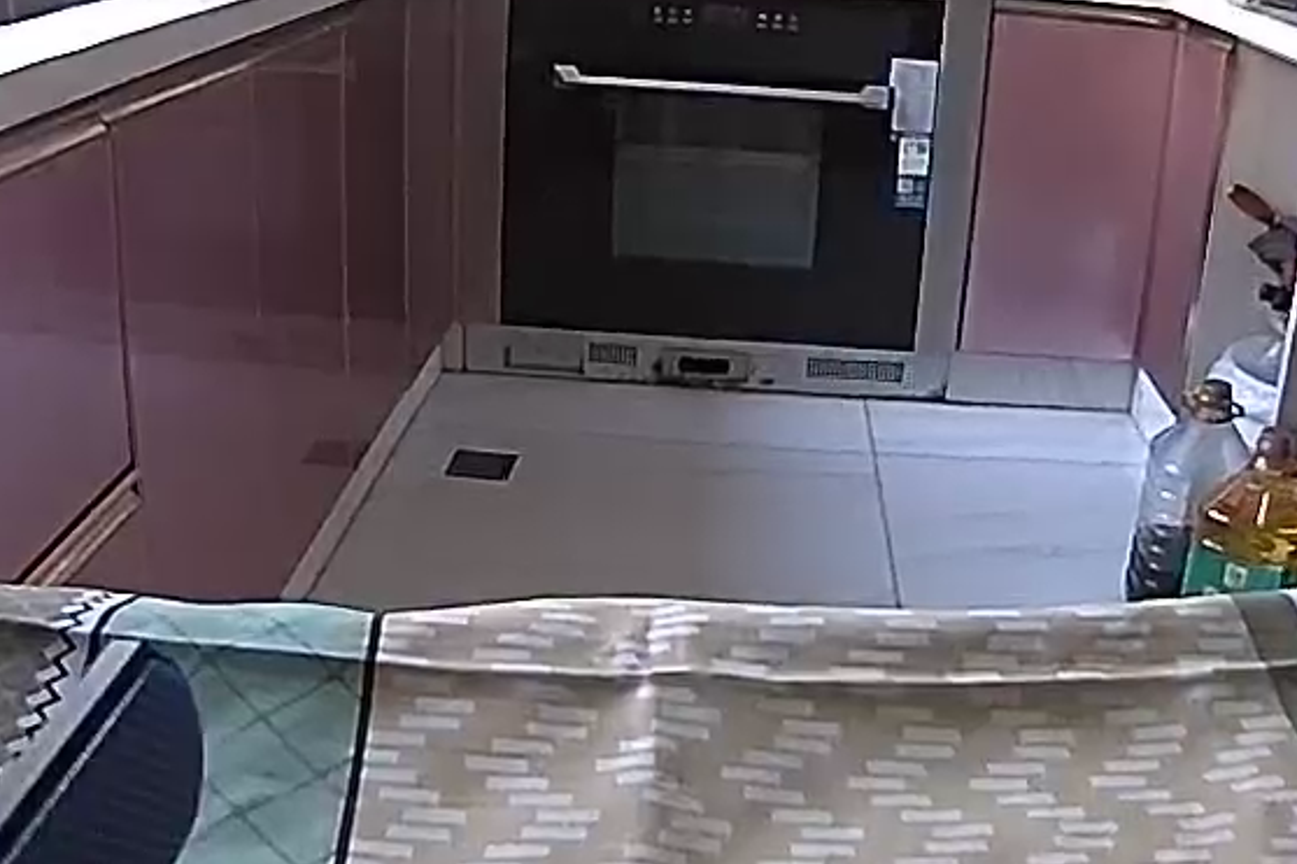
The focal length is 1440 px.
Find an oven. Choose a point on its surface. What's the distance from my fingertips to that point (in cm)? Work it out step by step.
Where the fingertips would meet: pixel (771, 614), depth ≈ 13.1 cm
Oven: pixel (734, 175), depth ≈ 251.3 cm
Ahead = object depth - fingertip depth = 251.3 - 13.1 = 238.2 cm
Right of the fingertips ≈ -6.8 cm
Down from the fingertips ≈ -14.8 cm
Straight-line distance = √(ahead² + right² + down²) = √(238.2² + (-6.8)² + (-14.8)²) = 238.8 cm
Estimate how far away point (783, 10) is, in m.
2.434
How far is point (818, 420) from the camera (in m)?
2.506
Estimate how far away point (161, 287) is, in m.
1.208
